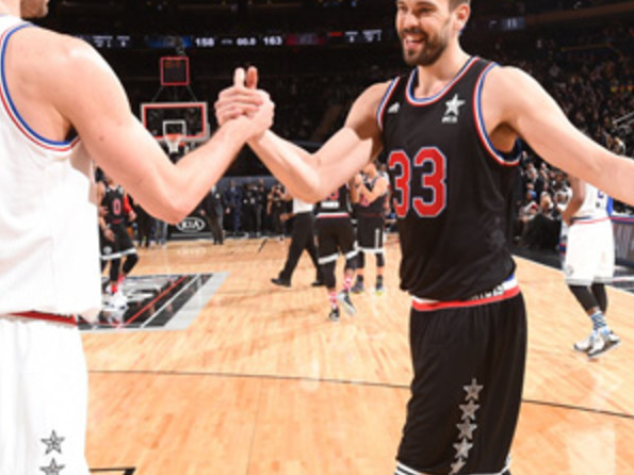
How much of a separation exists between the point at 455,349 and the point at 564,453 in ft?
9.01

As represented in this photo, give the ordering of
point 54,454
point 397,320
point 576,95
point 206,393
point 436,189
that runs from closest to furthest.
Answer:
point 54,454, point 436,189, point 206,393, point 397,320, point 576,95

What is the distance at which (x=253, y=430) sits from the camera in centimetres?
544

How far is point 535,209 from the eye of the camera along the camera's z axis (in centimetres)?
2054

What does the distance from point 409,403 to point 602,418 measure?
3.58 metres

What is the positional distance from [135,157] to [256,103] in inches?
24.9

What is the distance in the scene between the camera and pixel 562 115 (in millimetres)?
2614

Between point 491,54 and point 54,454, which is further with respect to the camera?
point 491,54

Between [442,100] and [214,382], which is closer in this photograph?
[442,100]

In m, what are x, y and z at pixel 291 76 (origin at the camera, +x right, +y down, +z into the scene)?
(-1.21, -7.29, 37.95)

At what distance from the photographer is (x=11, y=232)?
64.4 inches

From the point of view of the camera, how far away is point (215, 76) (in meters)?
36.8

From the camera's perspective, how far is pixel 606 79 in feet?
108

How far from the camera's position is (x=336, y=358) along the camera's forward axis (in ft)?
25.6

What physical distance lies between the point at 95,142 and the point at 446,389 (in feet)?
4.41

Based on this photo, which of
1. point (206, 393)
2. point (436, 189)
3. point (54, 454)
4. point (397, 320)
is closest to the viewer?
point (54, 454)

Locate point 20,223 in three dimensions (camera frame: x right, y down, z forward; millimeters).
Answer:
(-599, -29, 1636)

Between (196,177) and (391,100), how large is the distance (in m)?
1.14

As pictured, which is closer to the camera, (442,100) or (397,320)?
(442,100)

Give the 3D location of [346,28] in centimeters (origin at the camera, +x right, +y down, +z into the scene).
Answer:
(125, -917, 3711)

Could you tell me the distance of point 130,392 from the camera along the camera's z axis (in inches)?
257

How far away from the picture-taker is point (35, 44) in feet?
5.35

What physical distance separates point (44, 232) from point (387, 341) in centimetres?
717
